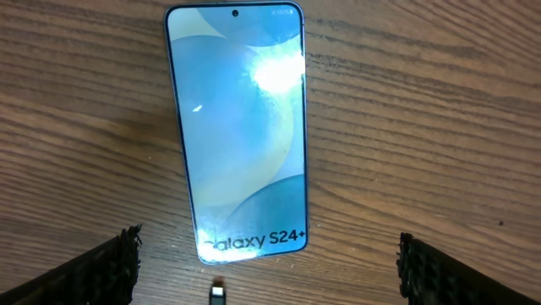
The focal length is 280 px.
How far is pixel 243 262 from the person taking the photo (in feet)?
0.646

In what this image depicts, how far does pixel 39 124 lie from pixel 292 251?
6.78 inches

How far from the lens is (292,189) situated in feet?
0.584

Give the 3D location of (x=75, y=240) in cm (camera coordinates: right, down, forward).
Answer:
(-12.4, 5.5, 17.3)

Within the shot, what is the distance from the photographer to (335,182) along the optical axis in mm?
192

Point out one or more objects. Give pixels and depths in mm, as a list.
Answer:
- phone (241, 127): 163 mm

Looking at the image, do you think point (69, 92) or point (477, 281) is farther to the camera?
point (69, 92)

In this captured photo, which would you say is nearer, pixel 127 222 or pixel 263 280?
pixel 127 222

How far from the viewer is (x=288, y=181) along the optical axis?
0.579 ft

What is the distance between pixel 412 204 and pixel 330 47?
13.3 centimetres

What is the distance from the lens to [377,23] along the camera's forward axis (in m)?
0.170

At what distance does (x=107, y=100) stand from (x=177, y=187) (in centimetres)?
6.5

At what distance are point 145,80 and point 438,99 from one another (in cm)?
19.1

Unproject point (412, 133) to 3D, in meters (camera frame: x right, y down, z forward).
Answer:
(0.099, -0.014, 0.193)

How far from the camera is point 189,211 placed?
0.180 meters

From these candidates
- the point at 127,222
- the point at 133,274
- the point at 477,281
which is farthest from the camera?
the point at 127,222

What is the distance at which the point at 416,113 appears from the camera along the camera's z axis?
18.9cm

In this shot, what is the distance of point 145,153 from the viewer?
16.6 cm
